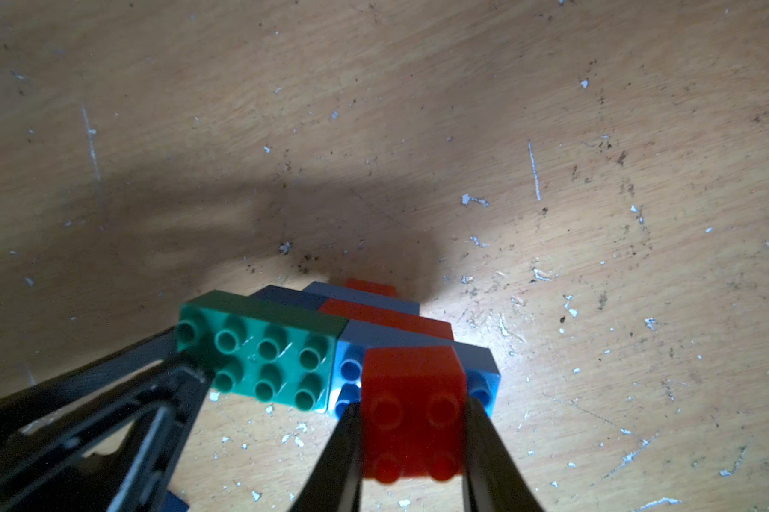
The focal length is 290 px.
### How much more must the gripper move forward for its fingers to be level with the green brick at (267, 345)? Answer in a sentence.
Ignoring sideways offset, the green brick at (267, 345) is ahead of the fingertips along the gripper's axis by 1.9 cm.

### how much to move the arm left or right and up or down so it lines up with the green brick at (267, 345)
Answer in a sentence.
To point right at the green brick at (267, 345), I need to shift 5.1 cm to the left and 1.1 cm up.

